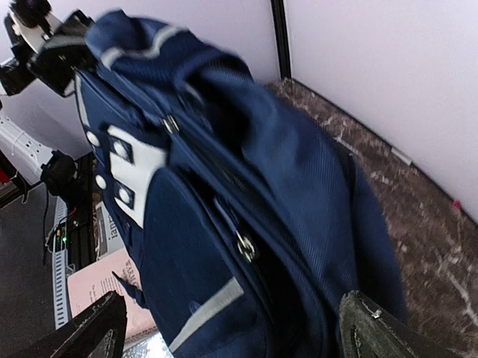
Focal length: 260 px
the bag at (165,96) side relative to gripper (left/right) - Left
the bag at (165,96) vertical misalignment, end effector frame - Up by 3in
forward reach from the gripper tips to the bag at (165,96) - 4in
